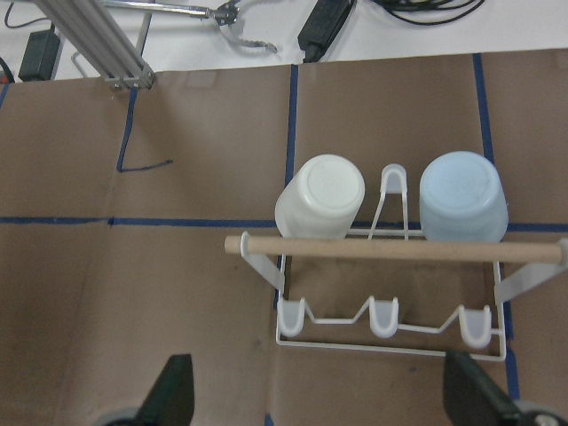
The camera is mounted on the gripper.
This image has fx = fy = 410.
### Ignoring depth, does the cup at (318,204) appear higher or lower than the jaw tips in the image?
higher

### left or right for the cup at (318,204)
right

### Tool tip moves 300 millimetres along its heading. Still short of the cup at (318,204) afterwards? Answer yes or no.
no

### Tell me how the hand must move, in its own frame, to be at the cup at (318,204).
13 millimetres to the right, 50 millimetres up, 169 millimetres forward

